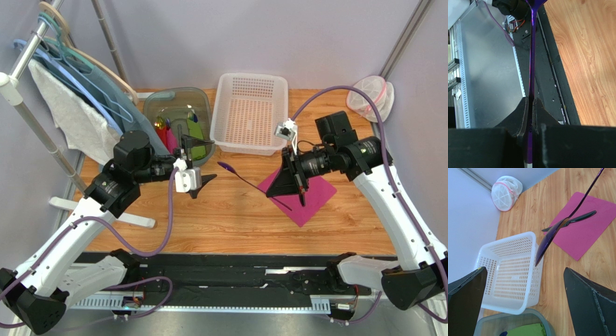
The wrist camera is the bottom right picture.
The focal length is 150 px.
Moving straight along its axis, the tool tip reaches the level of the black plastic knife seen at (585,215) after 0.34 m.
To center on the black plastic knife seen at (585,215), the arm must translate right.
